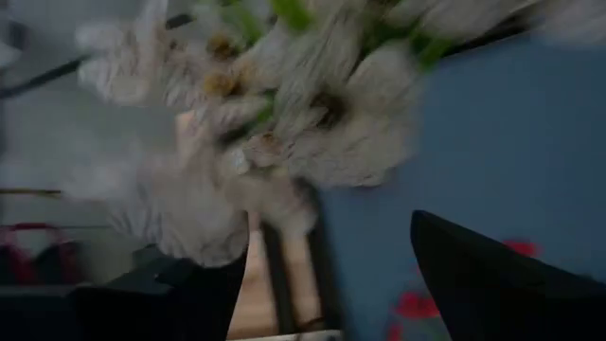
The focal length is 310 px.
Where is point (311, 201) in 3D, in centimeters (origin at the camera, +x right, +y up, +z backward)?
(0.8, -3.4, -37.6)

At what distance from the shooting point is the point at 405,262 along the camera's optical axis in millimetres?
336

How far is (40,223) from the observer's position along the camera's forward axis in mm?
1485

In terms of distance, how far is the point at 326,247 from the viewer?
0.36 meters

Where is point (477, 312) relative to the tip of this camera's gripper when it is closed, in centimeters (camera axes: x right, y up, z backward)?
(3.1, -1.4, 3.7)

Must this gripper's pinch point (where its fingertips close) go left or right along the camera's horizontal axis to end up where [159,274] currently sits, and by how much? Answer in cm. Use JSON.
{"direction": "left", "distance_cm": 4.1}

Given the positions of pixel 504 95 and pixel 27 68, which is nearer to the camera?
pixel 504 95

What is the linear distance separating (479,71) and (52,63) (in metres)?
2.35

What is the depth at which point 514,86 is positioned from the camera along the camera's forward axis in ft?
1.10

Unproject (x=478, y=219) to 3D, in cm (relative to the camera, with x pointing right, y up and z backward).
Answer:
(18.5, -4.9, -32.4)

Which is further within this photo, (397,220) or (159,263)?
(397,220)

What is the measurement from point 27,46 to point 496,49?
102.63 inches

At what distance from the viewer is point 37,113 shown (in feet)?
5.79

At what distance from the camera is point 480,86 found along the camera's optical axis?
34.7 cm

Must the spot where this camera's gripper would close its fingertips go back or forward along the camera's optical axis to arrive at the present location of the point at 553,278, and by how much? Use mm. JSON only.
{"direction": "back", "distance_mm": 50}

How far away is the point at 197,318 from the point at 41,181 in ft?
7.00

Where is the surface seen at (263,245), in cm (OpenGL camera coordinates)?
(-5.0, -8.6, -36.7)

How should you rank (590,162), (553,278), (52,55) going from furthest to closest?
(52,55) → (590,162) → (553,278)

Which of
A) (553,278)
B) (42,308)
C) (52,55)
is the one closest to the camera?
(42,308)

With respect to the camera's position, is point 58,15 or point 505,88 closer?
point 505,88

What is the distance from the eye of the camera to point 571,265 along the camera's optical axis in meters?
0.30

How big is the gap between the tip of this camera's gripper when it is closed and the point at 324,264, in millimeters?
256

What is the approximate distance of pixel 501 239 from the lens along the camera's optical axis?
1.034 ft

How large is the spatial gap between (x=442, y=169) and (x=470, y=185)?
0.108ft

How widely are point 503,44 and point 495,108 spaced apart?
78 millimetres

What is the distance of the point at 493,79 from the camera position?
34.4 cm

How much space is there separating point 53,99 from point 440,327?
221.6 cm
